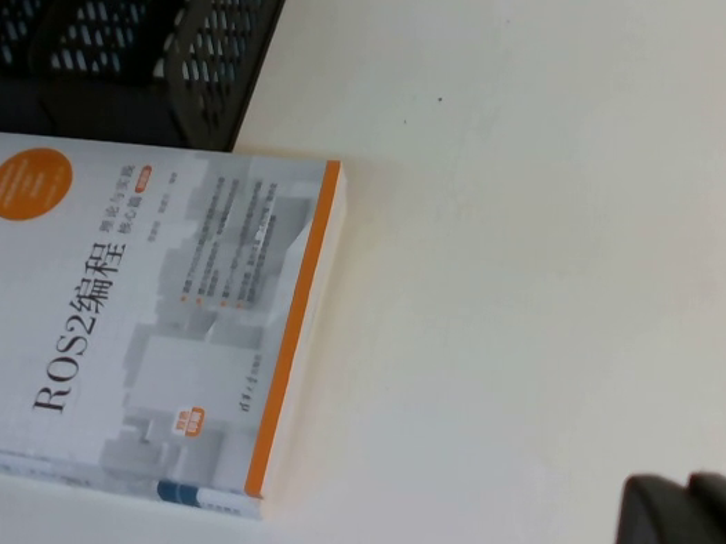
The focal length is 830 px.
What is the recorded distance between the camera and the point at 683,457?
413 mm

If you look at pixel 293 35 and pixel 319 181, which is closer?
pixel 319 181

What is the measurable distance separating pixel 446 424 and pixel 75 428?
0.185 meters

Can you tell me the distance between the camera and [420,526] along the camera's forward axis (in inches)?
15.96

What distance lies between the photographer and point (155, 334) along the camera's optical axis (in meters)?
0.423

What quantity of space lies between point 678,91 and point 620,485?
0.255 meters

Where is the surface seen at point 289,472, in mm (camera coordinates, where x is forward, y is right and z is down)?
(424, -38, 103)

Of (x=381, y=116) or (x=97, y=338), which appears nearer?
(x=97, y=338)

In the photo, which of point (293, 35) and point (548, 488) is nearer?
point (548, 488)

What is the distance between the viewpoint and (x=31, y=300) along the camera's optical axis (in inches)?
17.39

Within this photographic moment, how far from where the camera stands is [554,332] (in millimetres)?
453

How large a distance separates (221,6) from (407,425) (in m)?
0.267

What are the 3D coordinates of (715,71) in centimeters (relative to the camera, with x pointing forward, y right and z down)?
(53.4, 21.8, -12.4)

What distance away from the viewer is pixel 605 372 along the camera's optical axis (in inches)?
17.28

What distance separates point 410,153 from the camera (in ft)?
1.713

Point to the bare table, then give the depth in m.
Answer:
(555,236), 0.483 m

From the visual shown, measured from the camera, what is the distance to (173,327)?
424 mm

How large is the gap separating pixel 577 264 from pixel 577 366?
0.063 meters
